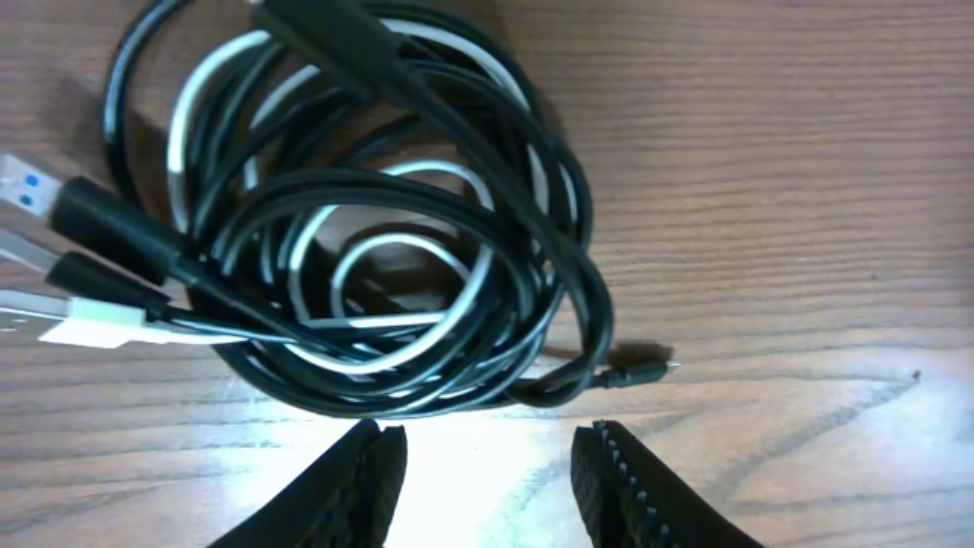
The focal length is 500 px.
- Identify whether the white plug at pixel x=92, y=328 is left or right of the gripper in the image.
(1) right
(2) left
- (2) left
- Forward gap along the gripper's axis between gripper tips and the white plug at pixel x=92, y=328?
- 0.6 inches
